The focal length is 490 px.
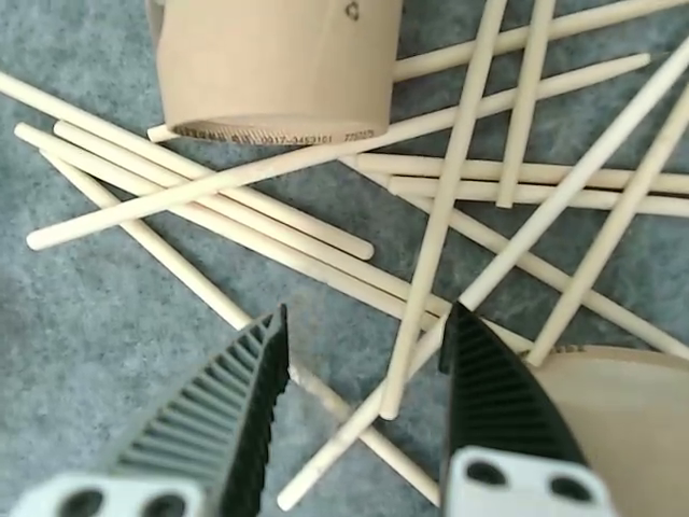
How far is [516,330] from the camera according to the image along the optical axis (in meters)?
0.146

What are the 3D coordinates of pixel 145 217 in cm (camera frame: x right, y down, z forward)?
(-5.5, -1.1, 14.2)

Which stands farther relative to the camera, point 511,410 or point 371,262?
point 371,262

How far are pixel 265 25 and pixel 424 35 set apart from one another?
0.216ft

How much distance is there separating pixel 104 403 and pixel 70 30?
0.108 meters

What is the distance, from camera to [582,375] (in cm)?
13.0

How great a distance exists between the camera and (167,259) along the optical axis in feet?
0.459

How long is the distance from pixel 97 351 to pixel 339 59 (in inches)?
4.40

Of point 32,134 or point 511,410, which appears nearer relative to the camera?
point 511,410

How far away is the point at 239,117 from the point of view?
0.092 meters

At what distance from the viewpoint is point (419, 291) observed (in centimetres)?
13.4

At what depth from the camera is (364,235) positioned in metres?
0.143

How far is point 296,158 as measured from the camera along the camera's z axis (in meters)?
0.133

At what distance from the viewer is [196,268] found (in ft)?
0.470

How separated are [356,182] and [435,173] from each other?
2.2cm

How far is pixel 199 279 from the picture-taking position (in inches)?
5.55

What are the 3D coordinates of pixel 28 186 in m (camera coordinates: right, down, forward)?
(-0.087, -0.020, 0.141)

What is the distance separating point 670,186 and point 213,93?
0.411ft

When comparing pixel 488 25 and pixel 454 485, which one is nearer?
pixel 454 485

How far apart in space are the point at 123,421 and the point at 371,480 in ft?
0.259

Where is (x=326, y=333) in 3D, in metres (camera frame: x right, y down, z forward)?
(-0.003, 0.023, 0.147)
